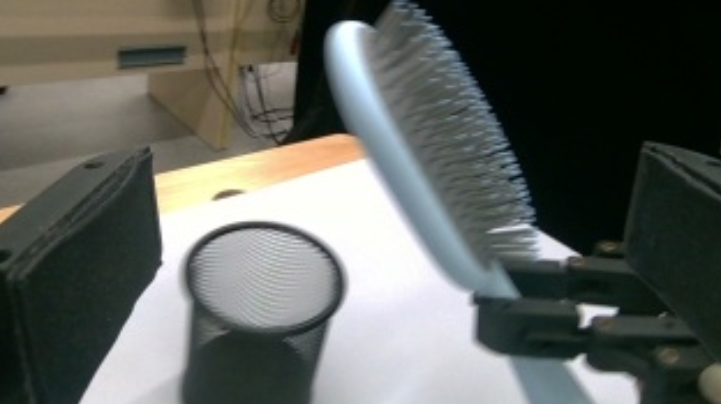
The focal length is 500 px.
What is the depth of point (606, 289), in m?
0.226
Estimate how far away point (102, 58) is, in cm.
141.7
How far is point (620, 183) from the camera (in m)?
1.162
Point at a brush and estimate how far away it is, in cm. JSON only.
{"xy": [414, 107], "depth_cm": 17.7}
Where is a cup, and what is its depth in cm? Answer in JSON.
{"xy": [264, 278], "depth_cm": 29.2}
